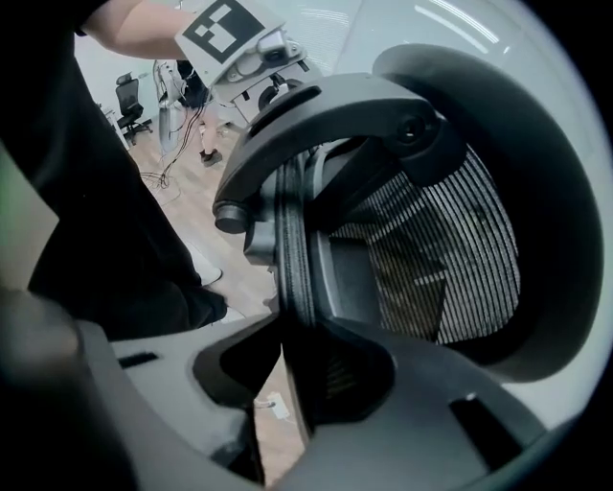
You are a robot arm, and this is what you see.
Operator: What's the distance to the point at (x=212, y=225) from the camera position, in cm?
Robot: Approximately 124.4 centimetres.
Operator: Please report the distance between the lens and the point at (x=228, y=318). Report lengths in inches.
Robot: It's about 34.5 inches away.
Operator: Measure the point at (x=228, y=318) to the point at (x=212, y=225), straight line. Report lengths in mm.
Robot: They're about 865 millimetres apart.
